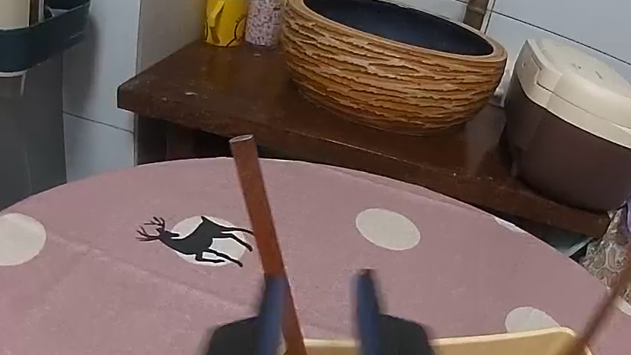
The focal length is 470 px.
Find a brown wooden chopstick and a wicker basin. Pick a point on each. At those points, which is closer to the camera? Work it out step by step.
Brown wooden chopstick: at (243, 148), depth ≈ 13.3 cm
Wicker basin: at (387, 65), depth ≈ 61.0 cm
Comparison: 13.3 < 61.0
Closer: brown wooden chopstick
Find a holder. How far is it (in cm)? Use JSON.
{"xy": [7, 52], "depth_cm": 49.5}
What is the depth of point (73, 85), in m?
0.758
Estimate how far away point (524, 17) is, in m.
0.932
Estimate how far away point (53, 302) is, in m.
0.313
